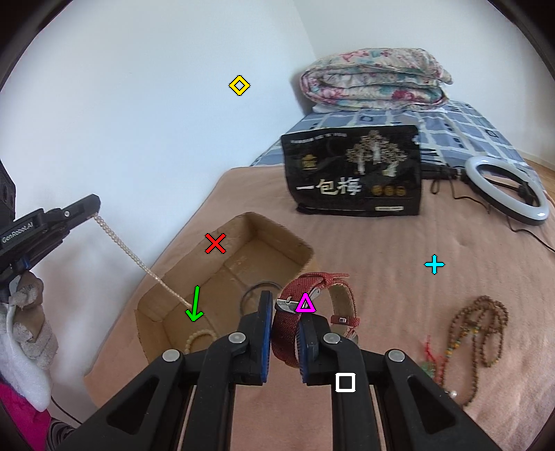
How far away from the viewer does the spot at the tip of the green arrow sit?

Approximately 303 mm.

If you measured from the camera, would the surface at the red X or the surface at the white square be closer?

That would be the surface at the white square.

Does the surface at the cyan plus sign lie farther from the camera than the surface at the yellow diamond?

No.

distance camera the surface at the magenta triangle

I'd estimate 99 mm.

